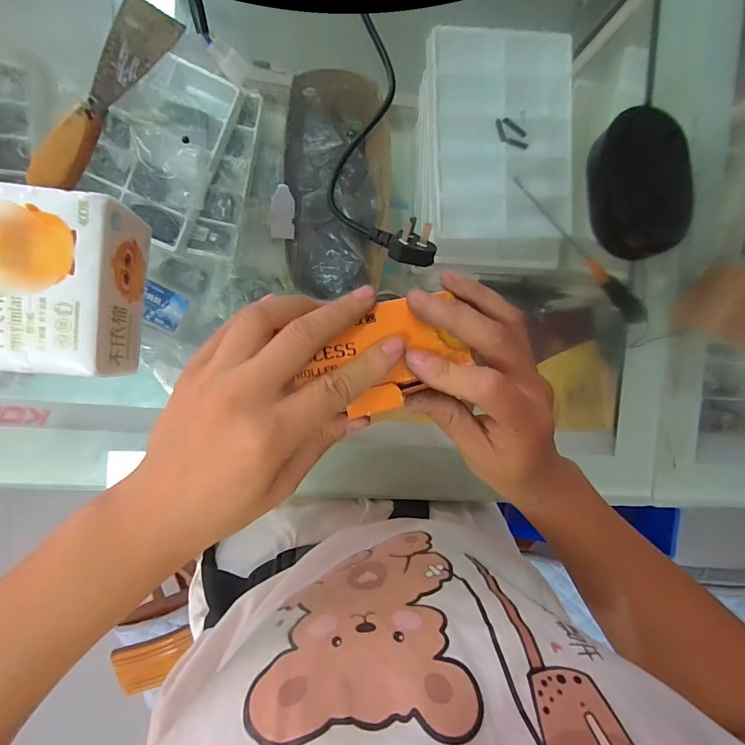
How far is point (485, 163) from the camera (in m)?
0.482
